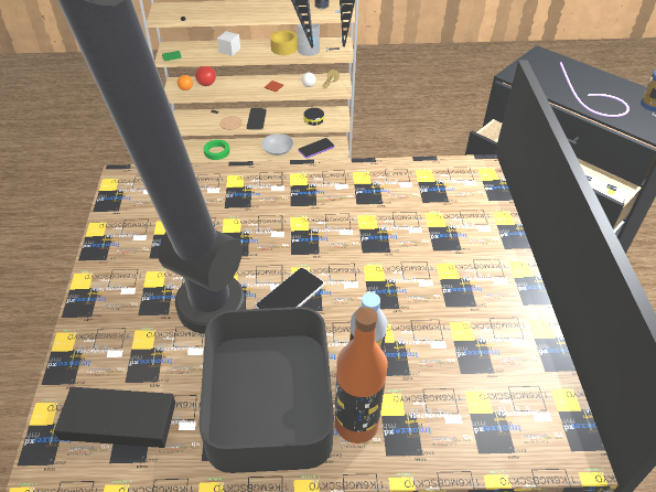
- Is it the phone @ (292,290) or the surface at (250,436) that's farther from the camera? Tell me briefly.
- Farther: the phone @ (292,290)
- Next, the distance between the phone @ (292,290) and the bottle @ (361,382). Tell me briefly.
- Estimated: 38.7 centimeters.
- Is the bottle @ (361,382) nearer the camera than the bin @ (266,391), or is it the reverse? Tell me briefly.
- The bottle is closest.
- How far is the surface at (399,328) away from the bin @ (266,391)? Tell me briefly.
- About 28.7 centimeters.
- The box @ (116,417): less than 200 centimeters from camera? Reply YES or NO.
- YES.
- how far between the surface at (154,376) and the box @ (116,417)
Tell me briefly.
- Just about 11.4 centimeters.
- Can you tell me whether the surface at (399,328) or the surface at (174,96) is closer to the camera? Tell me briefly.
- The surface at (399,328), I think.
- What is the depth value of the surface at (154,376)? Tell me briefly.
- I'd estimate 114.7 centimeters.
